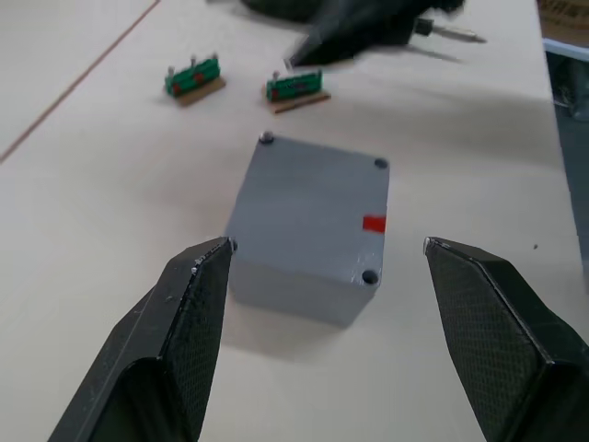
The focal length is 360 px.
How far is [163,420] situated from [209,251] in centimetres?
3.4

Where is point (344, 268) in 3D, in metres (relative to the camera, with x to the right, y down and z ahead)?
(0.021, 0.021, 0.157)

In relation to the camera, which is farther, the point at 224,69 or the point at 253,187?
the point at 224,69

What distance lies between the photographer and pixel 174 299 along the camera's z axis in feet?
0.210

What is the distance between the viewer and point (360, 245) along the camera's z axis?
0.164m

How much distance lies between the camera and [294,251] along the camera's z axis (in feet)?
0.520

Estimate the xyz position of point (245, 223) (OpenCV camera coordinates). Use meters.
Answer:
(-0.023, 0.001, 0.164)

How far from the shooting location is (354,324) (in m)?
0.195

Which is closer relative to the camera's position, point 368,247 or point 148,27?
point 368,247

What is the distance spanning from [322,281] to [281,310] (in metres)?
0.048

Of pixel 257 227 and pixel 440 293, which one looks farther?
pixel 257 227

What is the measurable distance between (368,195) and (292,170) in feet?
0.131

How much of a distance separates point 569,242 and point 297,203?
0.199 metres

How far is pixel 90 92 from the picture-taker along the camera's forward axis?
28.4 cm

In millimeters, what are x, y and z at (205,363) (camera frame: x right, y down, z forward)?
(-18, 28, 71)

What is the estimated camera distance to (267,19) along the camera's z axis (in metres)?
0.357

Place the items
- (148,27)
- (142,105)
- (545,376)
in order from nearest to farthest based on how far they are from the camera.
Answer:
1. (545,376)
2. (142,105)
3. (148,27)

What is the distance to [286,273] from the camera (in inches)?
6.17

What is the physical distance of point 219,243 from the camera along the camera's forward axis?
90mm

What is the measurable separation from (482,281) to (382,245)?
0.312 ft

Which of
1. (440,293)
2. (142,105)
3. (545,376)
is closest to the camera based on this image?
(545,376)

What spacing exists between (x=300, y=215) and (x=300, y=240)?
0.014 meters

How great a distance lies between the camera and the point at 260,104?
0.290 m
